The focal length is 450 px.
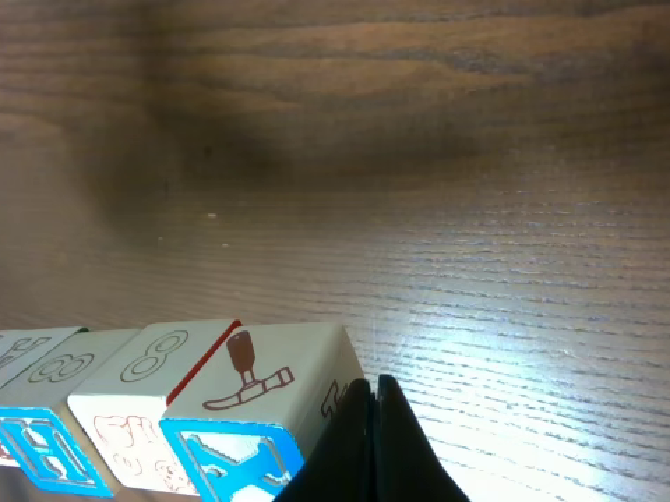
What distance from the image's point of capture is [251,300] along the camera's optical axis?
0.784 ft

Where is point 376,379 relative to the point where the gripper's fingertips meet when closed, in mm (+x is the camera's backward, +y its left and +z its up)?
(-113, -14, -25)

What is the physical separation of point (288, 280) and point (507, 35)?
0.14 metres

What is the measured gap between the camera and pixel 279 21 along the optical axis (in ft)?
0.69

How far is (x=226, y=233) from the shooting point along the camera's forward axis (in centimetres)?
24.3

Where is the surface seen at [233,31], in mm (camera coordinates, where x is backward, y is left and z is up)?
(-225, 50, 109)

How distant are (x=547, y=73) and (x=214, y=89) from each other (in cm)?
16.0

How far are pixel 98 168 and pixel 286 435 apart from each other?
0.26 m

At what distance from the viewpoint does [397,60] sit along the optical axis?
0.19 metres

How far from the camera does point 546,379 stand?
171 millimetres

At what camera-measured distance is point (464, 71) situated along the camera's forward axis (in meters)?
0.17

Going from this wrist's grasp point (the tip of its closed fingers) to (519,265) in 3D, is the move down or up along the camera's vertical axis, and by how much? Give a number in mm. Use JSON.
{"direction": "up", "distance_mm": 29}

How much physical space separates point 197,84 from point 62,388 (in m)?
0.18

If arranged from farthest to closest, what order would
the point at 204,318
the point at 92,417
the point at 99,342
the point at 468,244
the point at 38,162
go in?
the point at 38,162
the point at 204,318
the point at 468,244
the point at 99,342
the point at 92,417

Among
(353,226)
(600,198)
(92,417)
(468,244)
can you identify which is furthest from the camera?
(353,226)

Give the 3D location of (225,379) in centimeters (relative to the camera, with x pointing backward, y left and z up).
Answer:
(-9.6, 2.3, -2.7)

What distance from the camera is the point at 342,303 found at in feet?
0.70

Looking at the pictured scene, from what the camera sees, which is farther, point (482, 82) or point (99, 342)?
point (482, 82)

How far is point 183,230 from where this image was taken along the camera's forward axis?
0.26 m

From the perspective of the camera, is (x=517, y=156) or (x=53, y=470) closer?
(x=53, y=470)

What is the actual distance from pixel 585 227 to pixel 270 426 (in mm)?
134

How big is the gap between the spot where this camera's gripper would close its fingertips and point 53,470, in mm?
83

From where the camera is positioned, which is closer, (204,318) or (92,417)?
(92,417)

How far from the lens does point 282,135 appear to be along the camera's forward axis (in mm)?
218

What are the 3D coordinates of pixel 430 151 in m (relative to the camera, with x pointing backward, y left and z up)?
(-0.183, -0.039, 0.041)

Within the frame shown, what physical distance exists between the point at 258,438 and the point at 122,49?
0.26 meters

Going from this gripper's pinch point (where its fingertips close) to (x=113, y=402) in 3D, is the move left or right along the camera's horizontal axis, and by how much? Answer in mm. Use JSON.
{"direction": "left", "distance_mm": 52}
